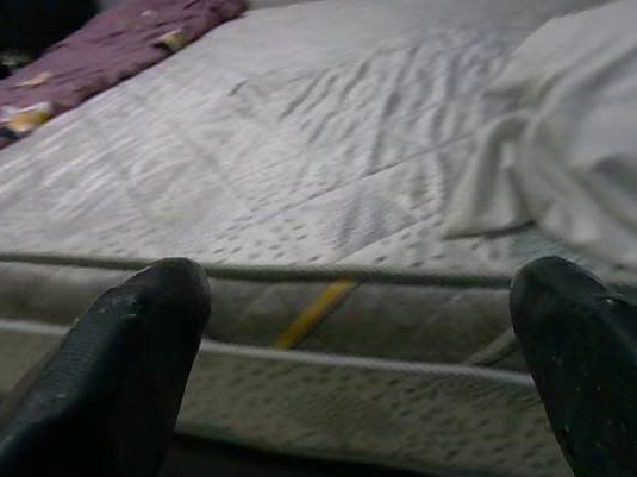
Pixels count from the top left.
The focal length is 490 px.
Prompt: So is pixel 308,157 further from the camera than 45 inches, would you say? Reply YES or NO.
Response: NO

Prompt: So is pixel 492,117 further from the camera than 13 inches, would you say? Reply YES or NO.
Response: YES

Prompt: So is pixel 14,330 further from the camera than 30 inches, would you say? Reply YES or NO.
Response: NO

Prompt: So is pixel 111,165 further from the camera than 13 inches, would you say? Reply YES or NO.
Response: YES

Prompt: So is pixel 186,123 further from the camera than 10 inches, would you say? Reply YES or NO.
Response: YES

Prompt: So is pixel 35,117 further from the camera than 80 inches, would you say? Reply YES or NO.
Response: NO

